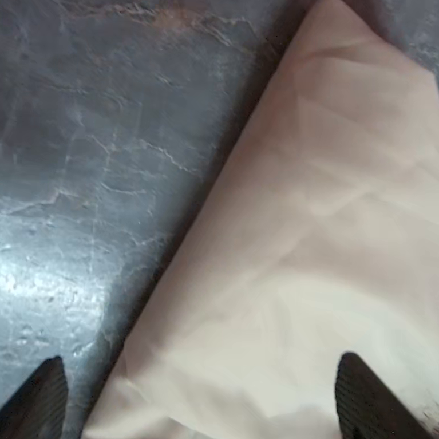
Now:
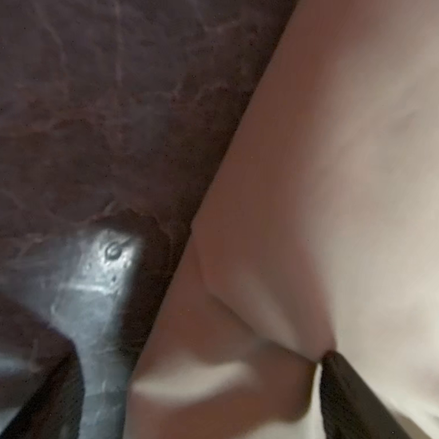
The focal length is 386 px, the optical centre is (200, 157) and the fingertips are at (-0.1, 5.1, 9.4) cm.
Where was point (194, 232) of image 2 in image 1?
[126, 342]
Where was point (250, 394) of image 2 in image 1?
[148, 435]
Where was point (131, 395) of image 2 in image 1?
[83, 435]
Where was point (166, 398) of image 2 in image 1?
[103, 435]
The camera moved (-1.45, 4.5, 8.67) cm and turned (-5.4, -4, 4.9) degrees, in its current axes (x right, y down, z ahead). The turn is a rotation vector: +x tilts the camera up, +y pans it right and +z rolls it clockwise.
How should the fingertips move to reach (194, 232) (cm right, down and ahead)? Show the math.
In image 1: (126, 342)
Lens distortion: small, but non-square pixels can throw off triangulation
Depth by eye ≈ 9.2 cm
Right of the camera = (x - centre x) × depth / focal length = (194 - 200) × 9.2 / 386 = -0.1 cm
Down from the camera = (y - centre y) × depth / focal length = (232 - 157) × 9.2 / 386 = 1.8 cm
From the fingertips = (right, down, depth) - fingertips = (-0.1, 1.8, 9.2) - (-0.1, 5.1, 9.4) = (0.0, -3.3, -0.2) cm
Between the fingers? no
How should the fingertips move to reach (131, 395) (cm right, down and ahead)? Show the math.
In image 1: (83, 435)
Lens distortion: small, but non-square pixels can throw off triangulation
Depth by eye ≈ 9.4 cm
Right of the camera ≈ -1.7 cm
Down from the camera ≈ 5.4 cm
From the fingertips = (right, down, depth) - fingertips = (-1.7, 5.4, 9.4) - (-0.1, 5.1, 9.4) = (-1.6, 0.3, 0.0) cm
Between the fingers? yes
